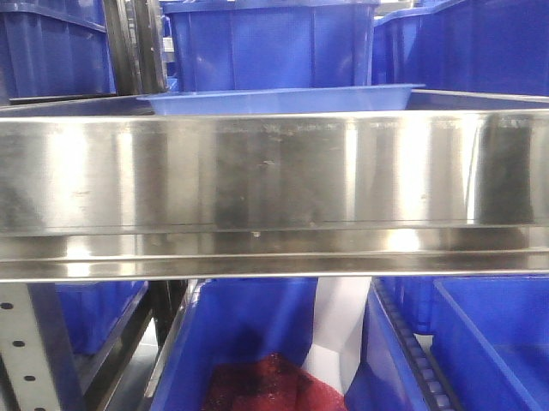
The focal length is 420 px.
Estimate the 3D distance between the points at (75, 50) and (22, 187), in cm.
72.9
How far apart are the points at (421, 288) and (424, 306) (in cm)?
4.7
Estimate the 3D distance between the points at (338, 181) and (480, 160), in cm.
8.2
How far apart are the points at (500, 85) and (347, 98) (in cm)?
26.7
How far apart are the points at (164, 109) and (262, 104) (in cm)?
11.0
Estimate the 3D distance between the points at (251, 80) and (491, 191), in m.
0.543
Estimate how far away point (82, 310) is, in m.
0.902
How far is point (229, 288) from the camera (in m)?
0.869
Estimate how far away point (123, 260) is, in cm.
28.6
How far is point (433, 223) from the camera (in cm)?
25.1
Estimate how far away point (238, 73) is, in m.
0.717
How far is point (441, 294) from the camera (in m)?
0.854
